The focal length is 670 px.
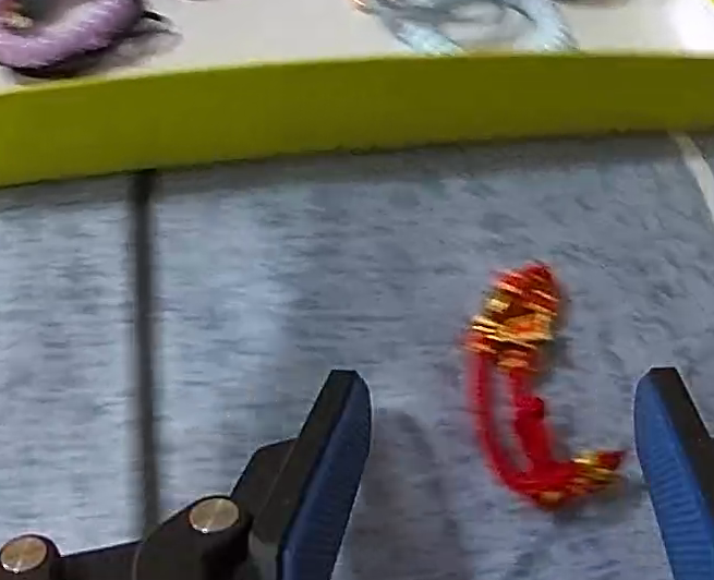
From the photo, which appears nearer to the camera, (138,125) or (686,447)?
(686,447)

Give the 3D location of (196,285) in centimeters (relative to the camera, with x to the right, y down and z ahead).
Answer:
(-3.6, -0.1, 14.8)

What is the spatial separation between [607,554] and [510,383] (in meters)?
0.041

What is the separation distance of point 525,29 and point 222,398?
14.9 centimetres

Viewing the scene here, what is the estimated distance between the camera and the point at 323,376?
13.8 centimetres

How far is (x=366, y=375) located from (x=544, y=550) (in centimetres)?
5.0

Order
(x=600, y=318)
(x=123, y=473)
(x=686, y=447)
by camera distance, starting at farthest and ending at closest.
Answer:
(x=600, y=318), (x=123, y=473), (x=686, y=447)

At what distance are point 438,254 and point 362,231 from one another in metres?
0.019

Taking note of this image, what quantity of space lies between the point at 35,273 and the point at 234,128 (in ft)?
0.196

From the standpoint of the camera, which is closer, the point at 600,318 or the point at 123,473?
the point at 123,473

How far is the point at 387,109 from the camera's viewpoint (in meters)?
0.157

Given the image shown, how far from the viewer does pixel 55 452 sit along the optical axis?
0.127 metres

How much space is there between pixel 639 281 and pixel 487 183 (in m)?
0.046

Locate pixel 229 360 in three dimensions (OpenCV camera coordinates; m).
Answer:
(-0.027, 0.015, 0.139)

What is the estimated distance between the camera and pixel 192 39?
0.191 meters

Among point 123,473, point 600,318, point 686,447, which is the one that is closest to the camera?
point 686,447

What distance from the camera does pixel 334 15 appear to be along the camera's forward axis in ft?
0.653

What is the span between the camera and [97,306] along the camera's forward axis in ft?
0.476

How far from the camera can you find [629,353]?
0.143 m

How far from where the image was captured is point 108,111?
0.144m

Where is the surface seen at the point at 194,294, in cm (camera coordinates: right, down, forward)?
(-3.6, 0.2, 14.7)

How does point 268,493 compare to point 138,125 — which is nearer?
point 268,493

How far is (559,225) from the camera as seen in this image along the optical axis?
162 millimetres
